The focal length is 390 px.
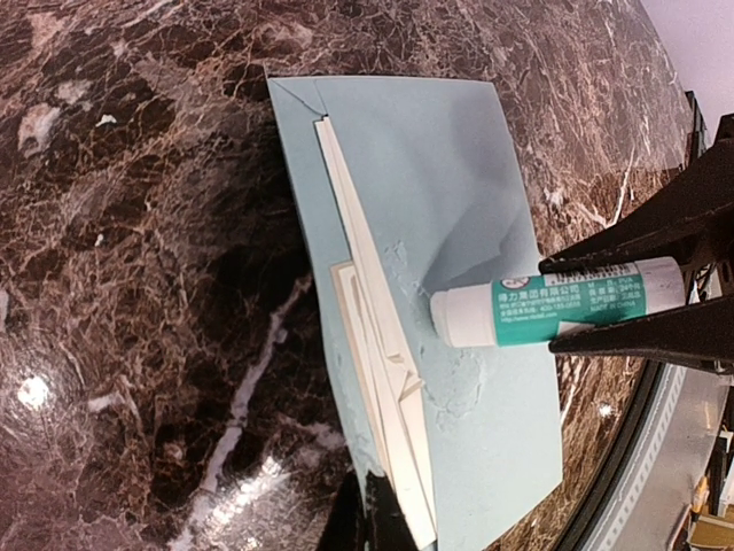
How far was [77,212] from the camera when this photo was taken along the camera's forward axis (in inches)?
3.53

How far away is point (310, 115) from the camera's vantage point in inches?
4.79

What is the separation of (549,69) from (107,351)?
256mm

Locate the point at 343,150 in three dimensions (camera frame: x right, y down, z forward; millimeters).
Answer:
(-5, -42, 127)

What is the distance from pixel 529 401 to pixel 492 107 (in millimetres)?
140

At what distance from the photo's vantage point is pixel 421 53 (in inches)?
5.79

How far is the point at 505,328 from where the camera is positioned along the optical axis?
0.120 m

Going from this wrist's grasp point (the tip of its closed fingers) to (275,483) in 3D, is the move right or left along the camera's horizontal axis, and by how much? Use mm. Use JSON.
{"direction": "left", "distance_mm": 29}

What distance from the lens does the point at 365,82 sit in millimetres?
133

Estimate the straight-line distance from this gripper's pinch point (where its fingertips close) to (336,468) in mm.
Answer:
37

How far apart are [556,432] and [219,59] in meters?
0.231

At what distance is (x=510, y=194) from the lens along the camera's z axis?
0.166m

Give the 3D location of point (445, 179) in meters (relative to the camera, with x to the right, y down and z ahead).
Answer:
(0.034, -0.038, 0.148)

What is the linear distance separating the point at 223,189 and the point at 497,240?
11.2cm

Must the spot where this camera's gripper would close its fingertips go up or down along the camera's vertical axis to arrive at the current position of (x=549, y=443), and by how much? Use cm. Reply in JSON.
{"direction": "down", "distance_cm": 3.5}

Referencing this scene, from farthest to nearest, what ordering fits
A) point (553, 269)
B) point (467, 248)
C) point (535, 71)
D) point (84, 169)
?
point (535, 71), point (467, 248), point (553, 269), point (84, 169)

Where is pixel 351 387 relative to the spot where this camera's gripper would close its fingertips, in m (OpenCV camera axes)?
(-0.004, -0.018, 0.035)

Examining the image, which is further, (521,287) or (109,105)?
(521,287)

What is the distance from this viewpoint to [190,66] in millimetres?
104

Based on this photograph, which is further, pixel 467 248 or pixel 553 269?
pixel 467 248

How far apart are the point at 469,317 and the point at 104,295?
0.367 feet

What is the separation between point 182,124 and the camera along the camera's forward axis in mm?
104

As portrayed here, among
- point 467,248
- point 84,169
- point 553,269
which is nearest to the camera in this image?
point 84,169

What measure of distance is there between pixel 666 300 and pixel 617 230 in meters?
0.027

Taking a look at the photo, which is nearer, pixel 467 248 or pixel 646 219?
pixel 646 219

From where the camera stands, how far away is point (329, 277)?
123mm

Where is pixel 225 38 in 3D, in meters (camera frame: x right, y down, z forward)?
(-0.044, -0.079, 0.109)
